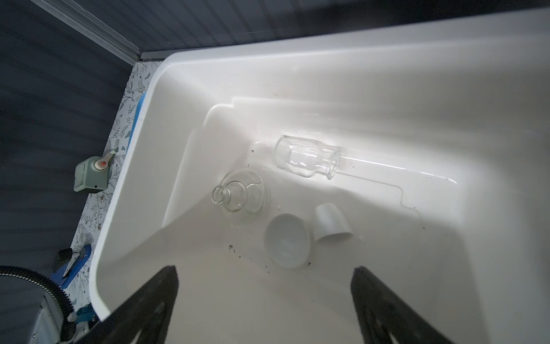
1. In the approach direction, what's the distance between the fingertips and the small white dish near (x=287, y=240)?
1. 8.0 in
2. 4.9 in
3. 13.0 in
2.
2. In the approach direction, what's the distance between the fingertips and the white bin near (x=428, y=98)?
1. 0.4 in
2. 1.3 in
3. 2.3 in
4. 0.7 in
3.
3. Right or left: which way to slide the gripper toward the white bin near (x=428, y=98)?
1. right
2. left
1.
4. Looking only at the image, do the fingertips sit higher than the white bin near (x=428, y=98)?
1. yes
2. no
2.
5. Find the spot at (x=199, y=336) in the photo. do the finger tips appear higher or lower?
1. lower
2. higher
2.
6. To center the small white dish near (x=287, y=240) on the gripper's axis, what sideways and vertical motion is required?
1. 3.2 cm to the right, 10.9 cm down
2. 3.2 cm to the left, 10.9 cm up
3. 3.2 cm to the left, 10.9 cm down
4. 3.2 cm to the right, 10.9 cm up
1.
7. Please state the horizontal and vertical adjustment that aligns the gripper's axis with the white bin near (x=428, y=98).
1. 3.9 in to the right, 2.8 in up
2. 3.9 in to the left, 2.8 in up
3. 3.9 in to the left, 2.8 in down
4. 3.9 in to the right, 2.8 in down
1.
